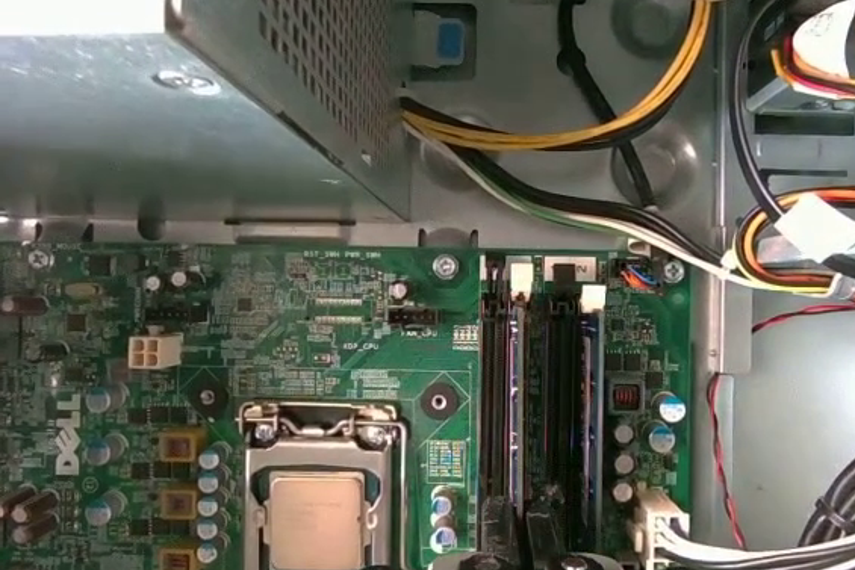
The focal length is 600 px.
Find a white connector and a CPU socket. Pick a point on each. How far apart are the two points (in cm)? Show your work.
White connector: at (654, 516), depth ≈ 16.9 cm
CPU socket: at (320, 510), depth ≈ 18.7 cm
Difference across the image ≈ 9.9 cm
Depth difference = 18.7 - 16.9 = 1.8 cm
Distance = √(difference across the image² + depth difference²) = √(9.9² + 1.8²) = 10.1 cm
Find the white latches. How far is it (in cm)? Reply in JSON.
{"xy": [522, 277], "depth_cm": 17.4}
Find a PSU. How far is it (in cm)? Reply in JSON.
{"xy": [289, 41], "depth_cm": 8.0}
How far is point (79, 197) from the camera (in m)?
0.158
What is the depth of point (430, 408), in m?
0.191
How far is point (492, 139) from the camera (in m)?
0.169
